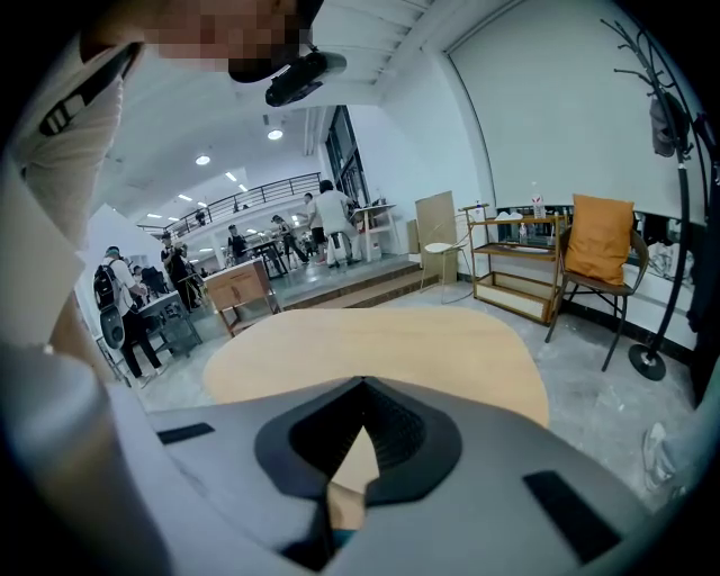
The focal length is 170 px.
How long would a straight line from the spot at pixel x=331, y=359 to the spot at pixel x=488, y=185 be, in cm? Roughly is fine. 186
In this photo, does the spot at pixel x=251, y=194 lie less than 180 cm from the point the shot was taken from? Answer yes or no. no
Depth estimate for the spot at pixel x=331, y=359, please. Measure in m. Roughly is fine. 0.40
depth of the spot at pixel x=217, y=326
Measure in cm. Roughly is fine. 182
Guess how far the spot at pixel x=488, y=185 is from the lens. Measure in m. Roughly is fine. 1.19
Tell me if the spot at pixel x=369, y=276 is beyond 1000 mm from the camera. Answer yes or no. yes
